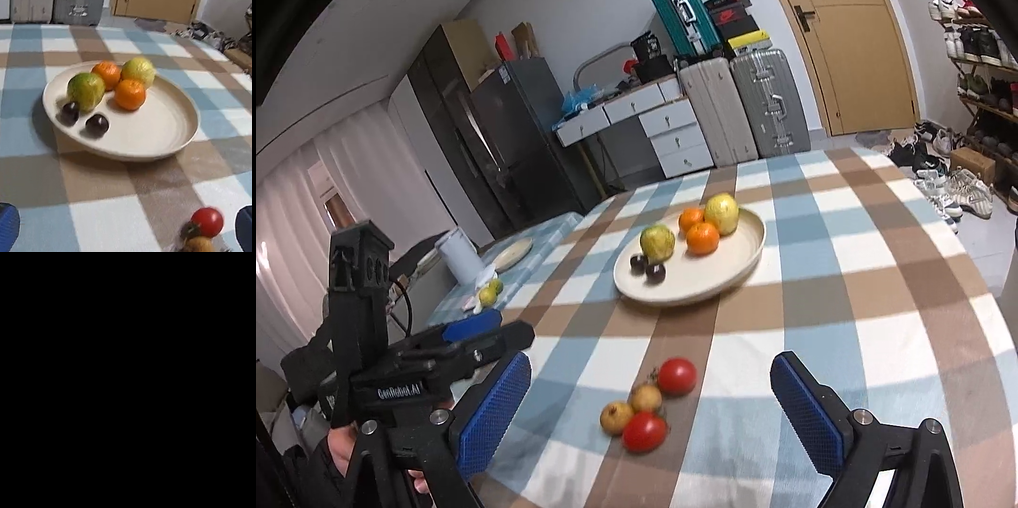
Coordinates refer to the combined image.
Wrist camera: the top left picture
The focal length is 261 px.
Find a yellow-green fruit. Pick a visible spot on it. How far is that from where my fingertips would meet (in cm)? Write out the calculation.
Where the fingertips would meet: at (126, 198), depth ≈ 13.1 cm
Yellow-green fruit: at (137, 70), depth ≈ 35.3 cm
Ahead = object depth - fingertip depth = 35.3 - 13.1 = 22.2 cm
Right of the fingertips ≈ 1.5 cm
Down from the fingertips ≈ -11.7 cm
Straight-line distance = √(ahead² + right² + down²) = √(22.2² + 1.5² + (-11.7)²) = 25.1 cm
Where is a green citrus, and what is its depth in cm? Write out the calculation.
Location: (85, 88)
Opposite edges: (72, 103), (100, 76)
Apparent size = √((100 - 72)² + (103 - 76)²) = 39 px
Real size ≈ 4.5 cm
Distance = focal length · real size / apparent size = 261 · 4.5 / 39 = 30.1 cm
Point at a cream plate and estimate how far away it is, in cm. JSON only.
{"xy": [176, 135], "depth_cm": 32.2}
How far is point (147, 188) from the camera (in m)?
0.26
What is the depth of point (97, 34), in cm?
55.5
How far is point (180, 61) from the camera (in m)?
0.53
